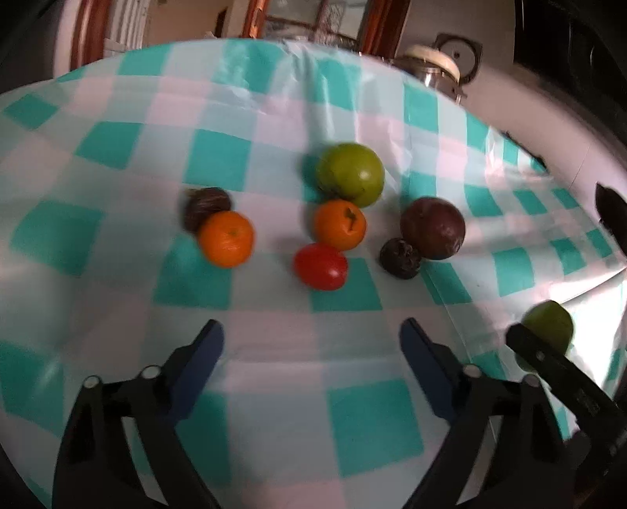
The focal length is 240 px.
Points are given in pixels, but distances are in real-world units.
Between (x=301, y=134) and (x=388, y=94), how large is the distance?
0.11 m

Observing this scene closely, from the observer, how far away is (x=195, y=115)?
181 millimetres

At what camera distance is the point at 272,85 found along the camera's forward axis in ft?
0.63

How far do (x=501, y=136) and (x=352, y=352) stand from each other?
1.344 ft

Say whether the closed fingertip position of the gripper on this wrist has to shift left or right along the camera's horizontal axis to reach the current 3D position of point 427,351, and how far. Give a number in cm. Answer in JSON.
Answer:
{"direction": "right", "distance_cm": 4.5}

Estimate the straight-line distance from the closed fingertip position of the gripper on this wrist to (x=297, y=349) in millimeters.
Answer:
28

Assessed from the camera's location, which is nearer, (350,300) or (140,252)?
(140,252)

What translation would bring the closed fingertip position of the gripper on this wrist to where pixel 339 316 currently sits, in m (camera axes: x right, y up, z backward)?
(0.019, -0.007, -0.038)

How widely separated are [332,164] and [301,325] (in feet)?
0.43

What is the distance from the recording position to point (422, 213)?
0.674 ft

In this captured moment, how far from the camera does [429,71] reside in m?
0.59

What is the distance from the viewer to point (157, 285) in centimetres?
14.5

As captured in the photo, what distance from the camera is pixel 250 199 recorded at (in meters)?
0.21

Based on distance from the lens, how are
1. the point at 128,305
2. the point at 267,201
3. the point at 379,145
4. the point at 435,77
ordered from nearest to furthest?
the point at 128,305 < the point at 267,201 < the point at 379,145 < the point at 435,77

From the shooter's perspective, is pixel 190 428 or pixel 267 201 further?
pixel 267 201

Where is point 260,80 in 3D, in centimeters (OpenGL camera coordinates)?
(-5.1, 17.4, -18.6)

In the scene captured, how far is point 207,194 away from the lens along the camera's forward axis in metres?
0.16

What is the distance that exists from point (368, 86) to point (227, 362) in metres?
0.28

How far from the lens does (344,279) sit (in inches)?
6.75

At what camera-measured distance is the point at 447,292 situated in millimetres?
211

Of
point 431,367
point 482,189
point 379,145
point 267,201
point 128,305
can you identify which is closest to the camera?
point 431,367

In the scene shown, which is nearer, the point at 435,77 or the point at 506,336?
the point at 506,336

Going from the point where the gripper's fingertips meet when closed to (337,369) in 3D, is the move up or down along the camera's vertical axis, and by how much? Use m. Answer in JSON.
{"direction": "down", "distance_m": 0.035}

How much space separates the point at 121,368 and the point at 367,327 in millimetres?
170

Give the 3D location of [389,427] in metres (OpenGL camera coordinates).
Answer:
(0.047, -0.103, -0.115)

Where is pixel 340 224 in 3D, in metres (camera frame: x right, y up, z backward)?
(0.022, 0.027, -0.192)

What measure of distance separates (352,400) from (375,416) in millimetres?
18
